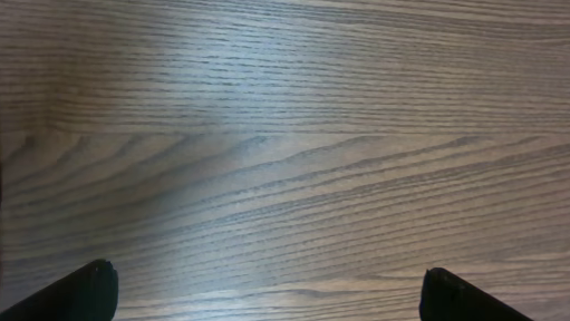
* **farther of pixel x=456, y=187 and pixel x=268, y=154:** pixel x=456, y=187
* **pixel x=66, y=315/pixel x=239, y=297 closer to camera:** pixel x=66, y=315
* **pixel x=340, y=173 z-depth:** 28.5 centimeters
